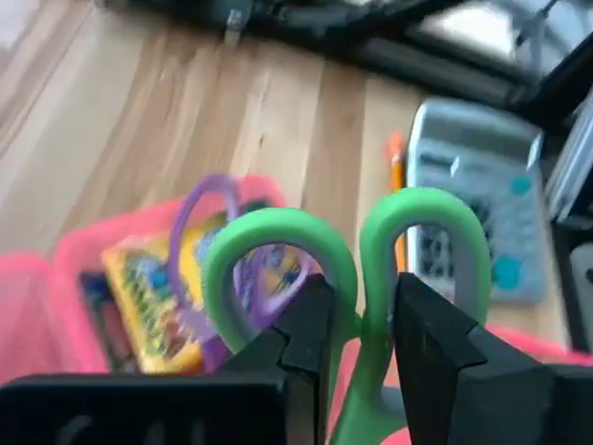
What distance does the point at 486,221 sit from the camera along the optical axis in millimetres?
297

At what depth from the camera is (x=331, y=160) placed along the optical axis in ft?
1.04

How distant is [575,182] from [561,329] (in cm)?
14.1

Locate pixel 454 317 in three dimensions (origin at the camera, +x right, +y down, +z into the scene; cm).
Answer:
(3.1, 1.9, 7.6)

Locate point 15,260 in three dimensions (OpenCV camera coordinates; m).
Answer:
(-0.157, 0.021, 0.234)

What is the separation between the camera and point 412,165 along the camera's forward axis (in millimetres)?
304

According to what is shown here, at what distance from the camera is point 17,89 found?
0.927 ft

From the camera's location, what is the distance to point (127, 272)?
0.22 m

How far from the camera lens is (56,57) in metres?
0.30

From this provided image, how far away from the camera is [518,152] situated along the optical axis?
1.061 ft

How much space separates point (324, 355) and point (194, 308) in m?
0.17

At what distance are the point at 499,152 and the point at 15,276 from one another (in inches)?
13.69

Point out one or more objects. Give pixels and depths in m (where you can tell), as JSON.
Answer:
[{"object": "green-handled scissors", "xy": [344, 252]}, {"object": "yellow crayon box", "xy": [151, 293], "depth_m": 0.221}]

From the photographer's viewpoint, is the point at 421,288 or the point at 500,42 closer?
the point at 421,288

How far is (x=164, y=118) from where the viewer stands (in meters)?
0.30

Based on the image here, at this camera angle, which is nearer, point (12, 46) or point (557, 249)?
point (12, 46)

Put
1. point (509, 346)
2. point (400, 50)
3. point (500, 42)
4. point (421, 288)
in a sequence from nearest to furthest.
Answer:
point (509, 346)
point (421, 288)
point (400, 50)
point (500, 42)

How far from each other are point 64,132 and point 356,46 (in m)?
0.24
